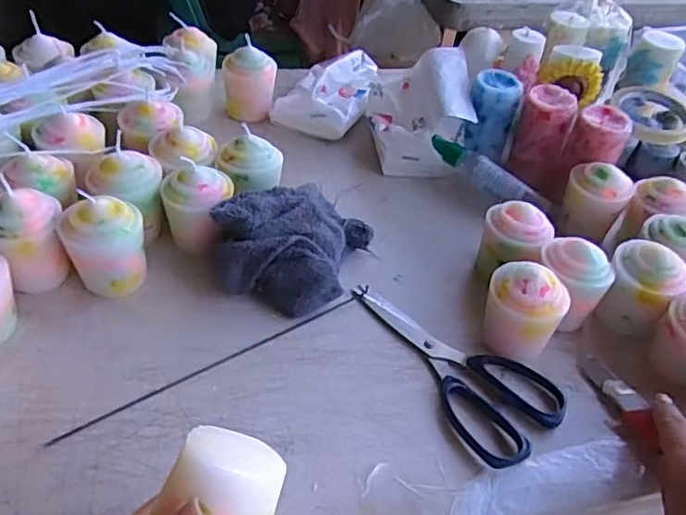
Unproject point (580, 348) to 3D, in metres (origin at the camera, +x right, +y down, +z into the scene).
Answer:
(0.195, 0.074, 0.483)

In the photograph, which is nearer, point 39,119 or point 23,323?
point 23,323

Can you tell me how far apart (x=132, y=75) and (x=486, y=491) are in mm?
481

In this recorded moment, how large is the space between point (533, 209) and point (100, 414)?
1.197 ft

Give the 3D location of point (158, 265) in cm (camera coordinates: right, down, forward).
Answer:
(-15.4, 0.7, 49.6)

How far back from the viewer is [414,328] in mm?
474

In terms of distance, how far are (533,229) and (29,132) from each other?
1.438 ft

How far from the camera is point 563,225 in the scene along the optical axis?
582 mm

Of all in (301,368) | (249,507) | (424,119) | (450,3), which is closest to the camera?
(249,507)

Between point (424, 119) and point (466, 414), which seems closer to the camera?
point (466, 414)

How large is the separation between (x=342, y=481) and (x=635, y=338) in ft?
0.905

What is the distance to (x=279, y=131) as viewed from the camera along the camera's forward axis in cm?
66.1

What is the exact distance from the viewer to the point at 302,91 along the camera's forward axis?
641 mm

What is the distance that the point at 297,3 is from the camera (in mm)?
1417

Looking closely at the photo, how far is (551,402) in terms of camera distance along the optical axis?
0.434 m

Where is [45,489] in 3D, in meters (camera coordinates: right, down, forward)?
(-0.179, 0.139, 0.357)

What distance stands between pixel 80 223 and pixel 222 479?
24.8 centimetres

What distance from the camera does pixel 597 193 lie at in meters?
0.539

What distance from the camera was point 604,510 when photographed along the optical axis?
1.277 feet

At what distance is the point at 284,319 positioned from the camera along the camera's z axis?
467 mm

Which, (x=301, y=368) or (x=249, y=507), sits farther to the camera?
(x=301, y=368)

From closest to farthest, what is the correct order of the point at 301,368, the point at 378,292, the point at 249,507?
the point at 249,507
the point at 301,368
the point at 378,292

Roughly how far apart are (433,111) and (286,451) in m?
0.369
